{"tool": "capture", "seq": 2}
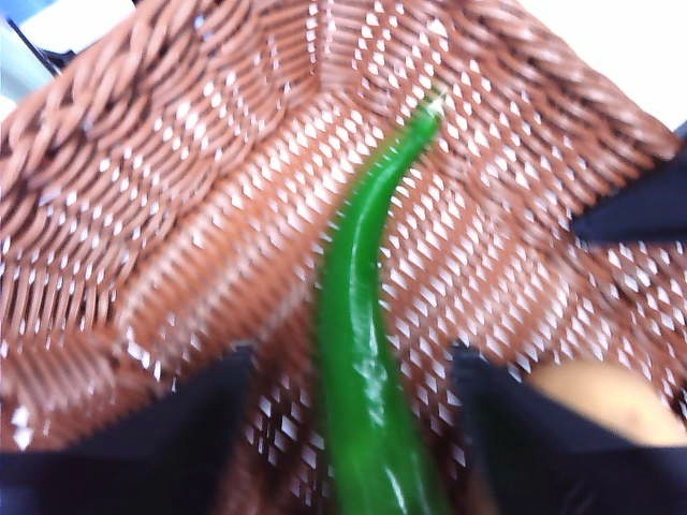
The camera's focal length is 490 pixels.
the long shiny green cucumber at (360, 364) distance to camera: 0.142 m
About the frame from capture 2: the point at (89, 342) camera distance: 0.184 m
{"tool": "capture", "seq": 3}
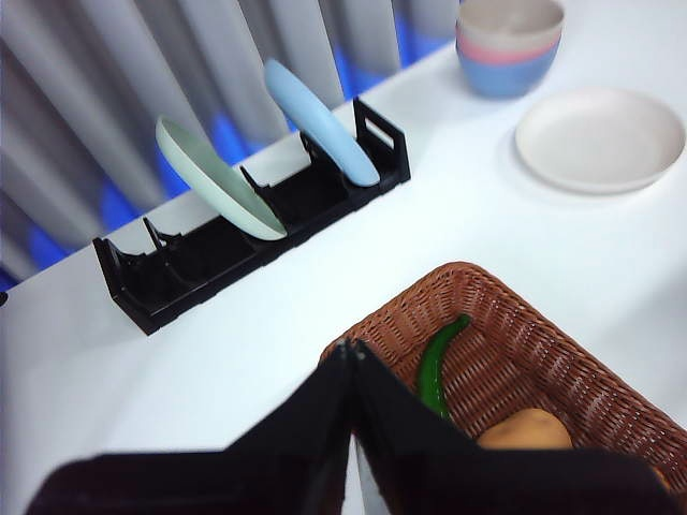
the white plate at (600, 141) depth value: 0.648 m
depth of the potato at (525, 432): 0.382 m
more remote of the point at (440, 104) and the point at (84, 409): the point at (440, 104)
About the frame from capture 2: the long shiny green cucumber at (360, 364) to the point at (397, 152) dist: 0.088 m
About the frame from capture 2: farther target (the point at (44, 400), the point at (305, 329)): the point at (305, 329)
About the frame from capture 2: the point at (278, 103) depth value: 0.206 m
